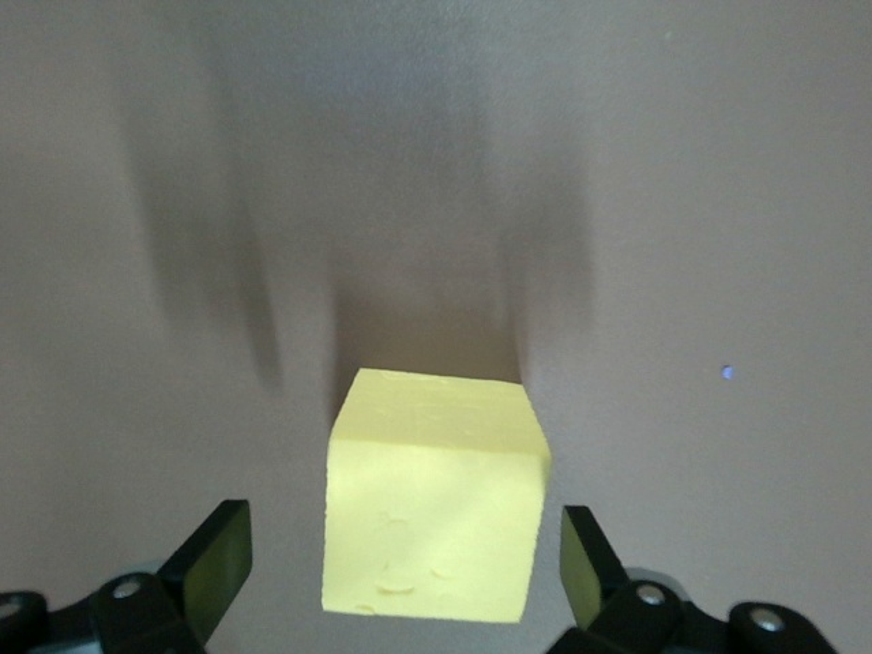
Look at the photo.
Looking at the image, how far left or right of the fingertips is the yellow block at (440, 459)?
1.0 cm right
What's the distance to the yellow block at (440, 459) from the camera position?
approximately 14.7 cm
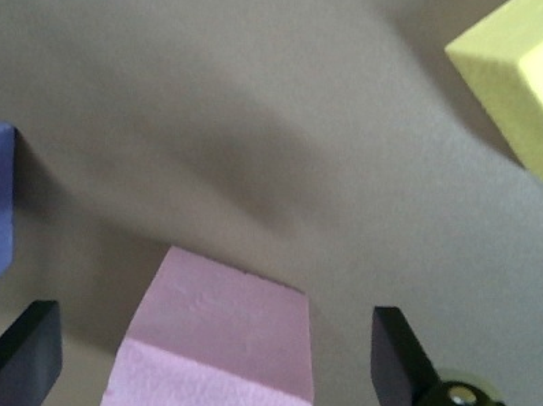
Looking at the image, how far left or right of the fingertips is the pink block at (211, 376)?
0.1 cm left
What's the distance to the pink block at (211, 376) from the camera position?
approximately 15.4 cm
